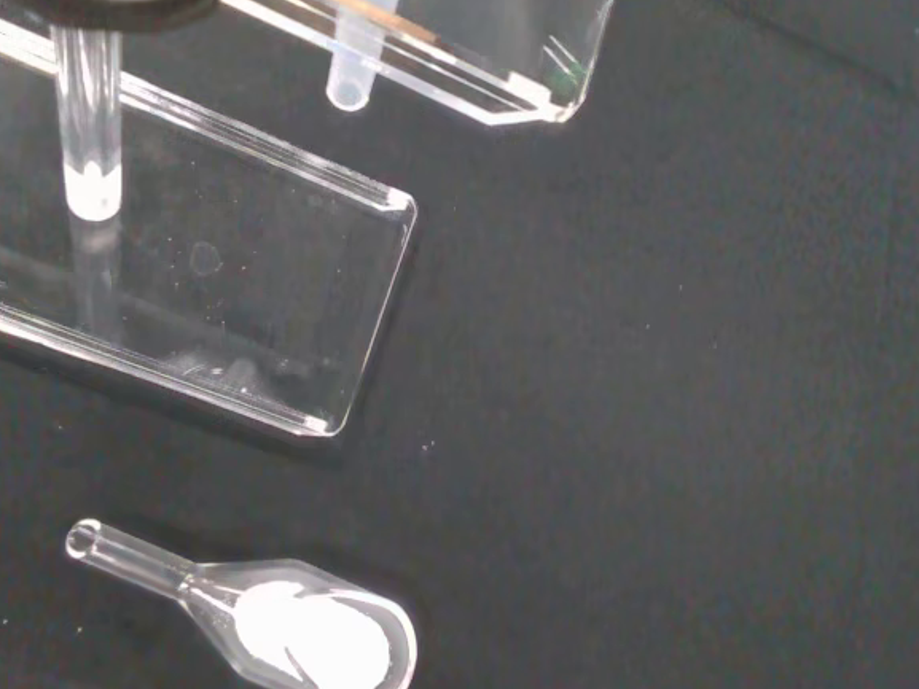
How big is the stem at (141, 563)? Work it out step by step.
Physical span ≈ 3.5 cm
Endpoints: (70, 533), (182, 581)
Span in pixels = √((182 − 70)² + (581 − 533)²) = 122 px
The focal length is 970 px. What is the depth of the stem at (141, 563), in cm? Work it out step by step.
Distance from the camera = focal length × physical span / span in pixels = 970 × 3.5 / 122 = 27.8 cm
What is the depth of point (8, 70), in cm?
32.4
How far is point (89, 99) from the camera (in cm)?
25.8
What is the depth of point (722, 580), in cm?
35.4
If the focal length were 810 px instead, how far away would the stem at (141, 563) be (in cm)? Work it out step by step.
Distance from the camera = focal length × physical span / span in pixels = 810 × 3.5 / 122 = 23.2 cm
